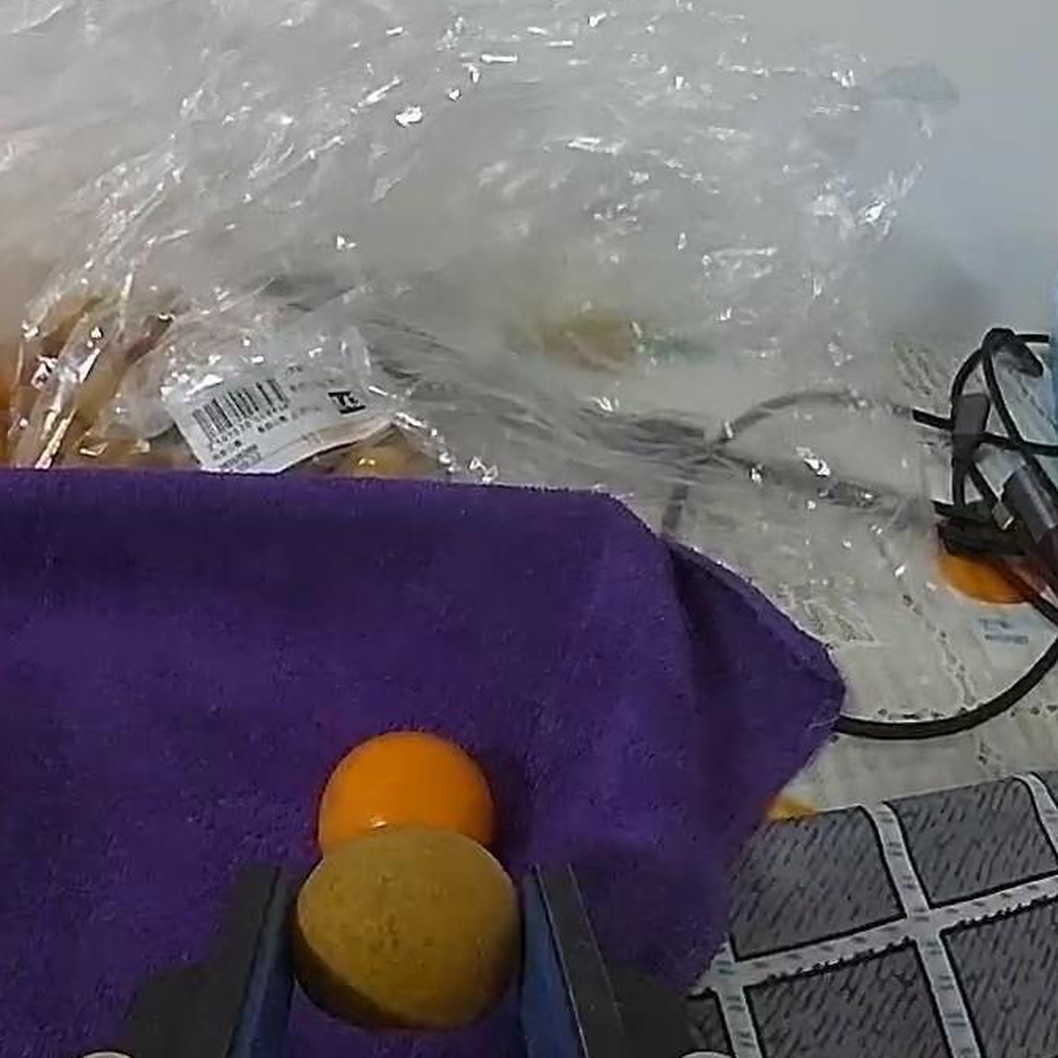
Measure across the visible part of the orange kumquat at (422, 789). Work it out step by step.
True span ≈ 3.0 cm
Endpoints: (321, 795), (488, 786)
Apparent span = sqrt((488 - 321)^2 + (795 - 786)^2) = 167 px
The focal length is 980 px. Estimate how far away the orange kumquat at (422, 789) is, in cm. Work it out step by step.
Depth = focal length * true span / apparent span = 980 * 3.0 / 167 = 17.6 cm
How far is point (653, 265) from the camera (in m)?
0.269
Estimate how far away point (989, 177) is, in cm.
31.3
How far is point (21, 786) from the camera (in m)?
0.199
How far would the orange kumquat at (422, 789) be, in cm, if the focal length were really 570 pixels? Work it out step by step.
Depth = focal length * true span / apparent span = 570 * 3.0 / 167 = 10.2 cm
